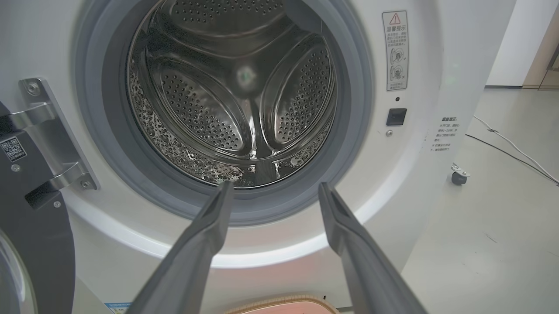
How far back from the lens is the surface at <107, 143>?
252 mm.
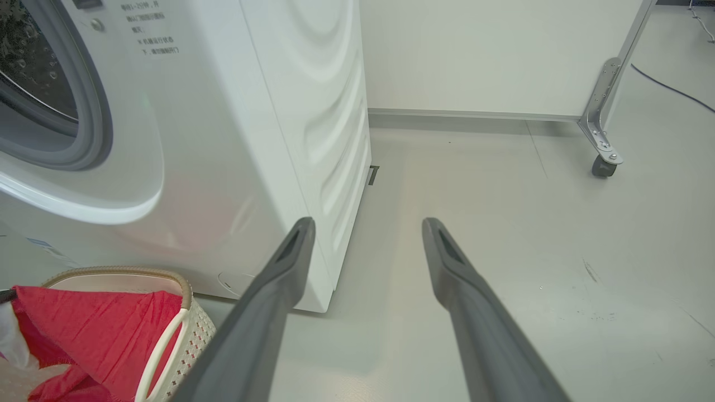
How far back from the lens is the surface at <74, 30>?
207 mm.
